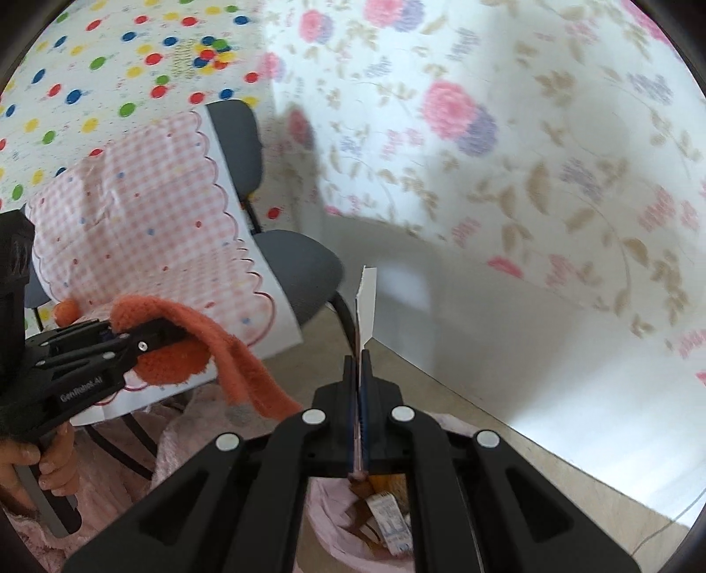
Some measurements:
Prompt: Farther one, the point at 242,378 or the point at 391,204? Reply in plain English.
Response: Between the point at 242,378 and the point at 391,204, the one lying at greater depth is the point at 391,204.

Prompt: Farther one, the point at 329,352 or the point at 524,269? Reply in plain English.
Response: Between the point at 329,352 and the point at 524,269, the one lying at greater depth is the point at 329,352.

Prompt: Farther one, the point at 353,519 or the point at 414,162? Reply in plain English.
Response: Between the point at 353,519 and the point at 414,162, the one lying at greater depth is the point at 414,162.

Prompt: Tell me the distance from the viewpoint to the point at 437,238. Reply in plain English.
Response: The camera is separated from the point at 437,238 by 0.522 metres.

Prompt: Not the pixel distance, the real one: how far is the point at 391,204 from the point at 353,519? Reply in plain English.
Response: The segment joining the point at 391,204 and the point at 353,519 has a length of 0.625 metres.

